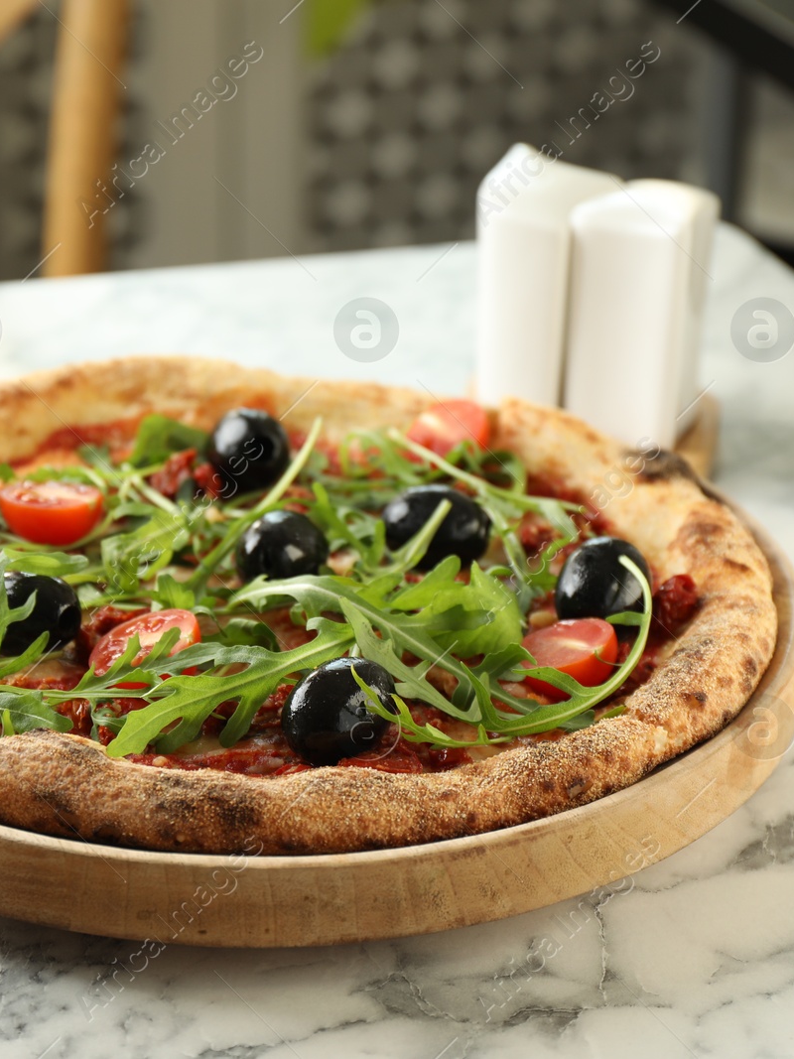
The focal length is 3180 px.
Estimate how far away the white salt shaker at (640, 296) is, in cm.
105.5
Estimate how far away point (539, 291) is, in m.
1.070
